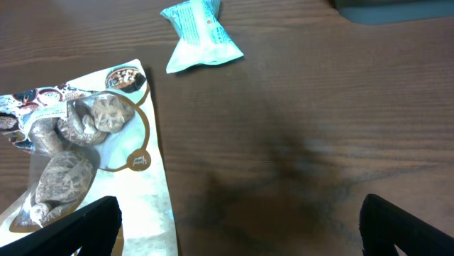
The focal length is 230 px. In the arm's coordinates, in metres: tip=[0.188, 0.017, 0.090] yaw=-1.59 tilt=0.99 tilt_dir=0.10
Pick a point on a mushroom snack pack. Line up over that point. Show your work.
Mushroom snack pack: pixel (79, 121)
Where the gripper would land: (249, 234)
Offset right in the picture ≈ -0.158 m
Offset up in the picture ≈ 0.096 m
Picture right, in the arm's axes = (cos(yaw), sin(yaw)) = (cos(-1.59), sin(-1.59)) = (-0.019, -1.000)
Picture up, in the arm's axes = (-sin(yaw), cos(yaw)) = (1.000, -0.019)
Move = offset right × picture right + offset up × picture up = -0.158 × (-0.019, -1.000) + 0.096 × (1.000, -0.019) = (0.099, 0.156) m
Target = tip + move = (0.188, 0.017) + (0.099, 0.156) = (0.287, 0.173) m
Length of the move = √(0.099² + 0.156²) = 0.185 m
Lined up before the move (within 0.02 m)? 0.185 ≥ 0.02, so no
